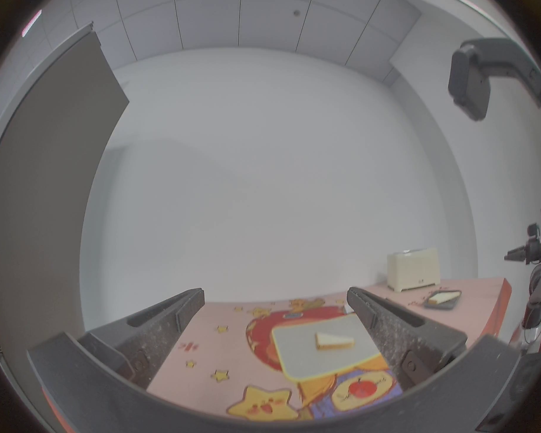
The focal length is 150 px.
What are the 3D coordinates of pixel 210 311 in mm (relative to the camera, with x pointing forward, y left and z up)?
(463, 208, -327)

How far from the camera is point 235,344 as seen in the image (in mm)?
274

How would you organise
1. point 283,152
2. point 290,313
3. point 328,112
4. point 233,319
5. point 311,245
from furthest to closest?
point 328,112, point 283,152, point 311,245, point 290,313, point 233,319

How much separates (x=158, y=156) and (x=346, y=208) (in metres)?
1.02

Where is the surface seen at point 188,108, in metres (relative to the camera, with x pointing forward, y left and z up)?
(0.763, 0.508, 0.664)

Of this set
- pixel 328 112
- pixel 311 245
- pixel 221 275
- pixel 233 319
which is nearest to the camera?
pixel 233 319

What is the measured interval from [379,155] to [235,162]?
95.1cm

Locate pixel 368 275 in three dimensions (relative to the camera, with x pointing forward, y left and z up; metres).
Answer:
(0.689, -0.505, -0.304)

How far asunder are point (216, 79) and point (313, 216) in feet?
3.82

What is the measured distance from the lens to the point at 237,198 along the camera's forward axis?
0.69 meters

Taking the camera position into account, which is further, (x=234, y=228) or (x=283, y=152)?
(x=283, y=152)

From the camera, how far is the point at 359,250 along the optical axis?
0.71 metres

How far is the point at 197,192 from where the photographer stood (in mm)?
666

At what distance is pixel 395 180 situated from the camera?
86.3 cm

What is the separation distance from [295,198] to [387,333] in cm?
69.2

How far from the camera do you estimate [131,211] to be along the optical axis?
0.59 m

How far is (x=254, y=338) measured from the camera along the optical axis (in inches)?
12.05

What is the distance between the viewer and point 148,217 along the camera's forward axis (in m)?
0.60

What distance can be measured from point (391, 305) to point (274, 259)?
60.5cm

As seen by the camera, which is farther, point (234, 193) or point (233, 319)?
point (234, 193)

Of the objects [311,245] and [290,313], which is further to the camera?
[311,245]

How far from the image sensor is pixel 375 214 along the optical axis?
776mm

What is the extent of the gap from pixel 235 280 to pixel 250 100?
102.8cm
